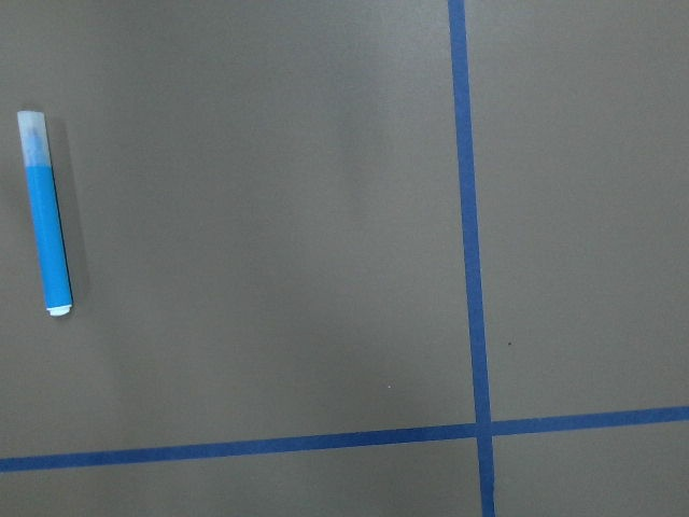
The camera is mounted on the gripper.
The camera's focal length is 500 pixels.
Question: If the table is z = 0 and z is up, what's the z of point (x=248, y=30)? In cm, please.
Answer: Its height is 0.0 cm.

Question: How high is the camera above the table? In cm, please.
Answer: It's 32.9 cm up.

